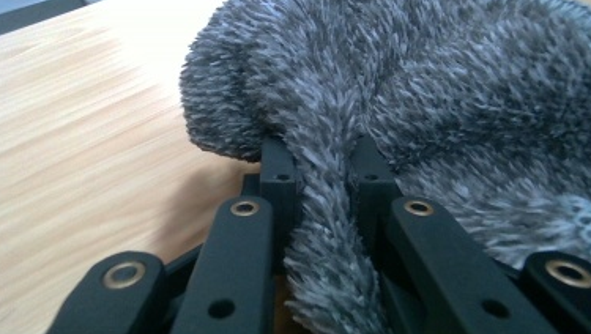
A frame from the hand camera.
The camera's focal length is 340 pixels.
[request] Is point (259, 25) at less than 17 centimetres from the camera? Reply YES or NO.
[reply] YES
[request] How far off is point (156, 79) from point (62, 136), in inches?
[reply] About 3.4 inches, straight-line.
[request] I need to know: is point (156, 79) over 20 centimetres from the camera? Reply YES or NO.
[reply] YES
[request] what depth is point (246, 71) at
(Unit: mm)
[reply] About 107 millimetres from the camera.
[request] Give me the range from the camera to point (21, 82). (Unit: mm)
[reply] About 297 millimetres from the camera.
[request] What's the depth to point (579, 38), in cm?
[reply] Looks like 11.3 centimetres.
